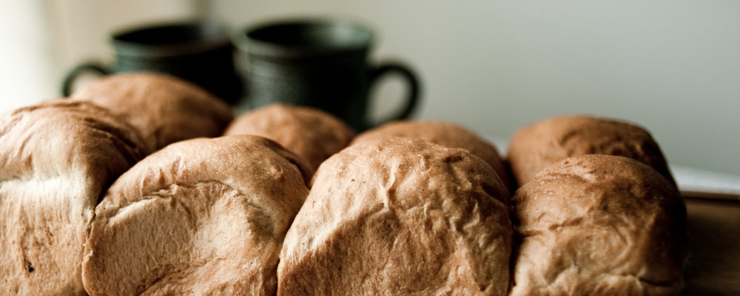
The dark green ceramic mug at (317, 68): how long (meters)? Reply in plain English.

From one end to the other, the dark green ceramic mug at (317, 68) is roughly 0.117 m.

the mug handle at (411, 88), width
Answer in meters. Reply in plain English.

The real width of the mug handle at (411, 88) is roughly 0.031 m.

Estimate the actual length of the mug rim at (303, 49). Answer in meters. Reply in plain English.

Based on the photo, the length of the mug rim at (303, 49) is estimated at 0.087 m.

